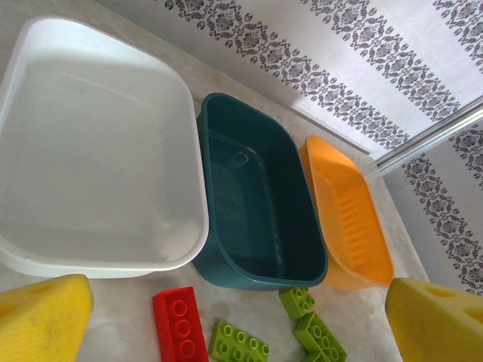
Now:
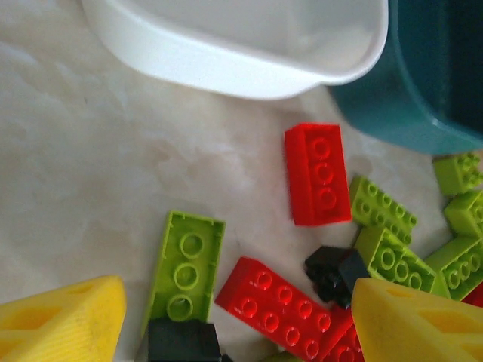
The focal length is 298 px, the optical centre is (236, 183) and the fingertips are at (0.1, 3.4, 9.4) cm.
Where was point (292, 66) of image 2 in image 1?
[139, 268]
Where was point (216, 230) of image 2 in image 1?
out of view
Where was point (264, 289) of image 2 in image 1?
out of view
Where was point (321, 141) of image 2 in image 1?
[178, 302]
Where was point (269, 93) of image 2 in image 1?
[135, 274]
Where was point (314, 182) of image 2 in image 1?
[175, 336]
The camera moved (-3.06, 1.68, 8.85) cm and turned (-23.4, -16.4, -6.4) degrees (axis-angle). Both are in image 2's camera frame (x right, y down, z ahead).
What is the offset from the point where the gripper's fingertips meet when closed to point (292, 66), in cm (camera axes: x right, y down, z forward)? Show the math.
In image 1: (139, 268)
Lens distortion: small
Corrected for the turn = (139, 268) rotated by (23.4, 16.4, 6.4) degrees = (228, 136)
Disparity in y = 136 - 66 = 70 px
Pixels from centre = 136 - 183 = -47 px
Depth = (focal length * move down - pixels from centre * move ahead) / disparity = (298 * 1.68 - (-47) * 8.85) / 70 = (500.64 - (-415.95)) / 70 = 916.59 / 70 = 13.1 cm
Right of the camera = (x - centre x) * depth / focal length = (292 - 236) * 13.1 / 298 = 2.5 cm
Down from the camera = (y - centre y) * depth / focal length = (66 - 183) * 13.1 / 298 = -5.1 cm
Offset = (right, down, depth) - fingertips = (2.5, -5.1, 13.1) - (0.1, 3.4, 9.4) = (2.4, -8.5, 3.7) cm
Would the fingertips close on that exact spot? no
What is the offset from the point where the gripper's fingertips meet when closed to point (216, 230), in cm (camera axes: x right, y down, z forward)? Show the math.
In image 1: out of view, so can't triangulate
Estimated depth ~ 16.5 cm
Right of the camera = (x - centre x) * depth / focal length = (216 - 236) * 16.5 / 298 = -1.1 cm
Down from the camera = (y - centre y) * depth / focal length = (230 - 183) * 16.5 / 298 = 2.6 cm
Offset = (right, down, depth) - fingertips = (-1.1, 2.6, 16.5) - (0.1, 3.4, 9.4) = (-1.2, -0.8, 7.1) cm
Would the fingertips close on that exact spot? no
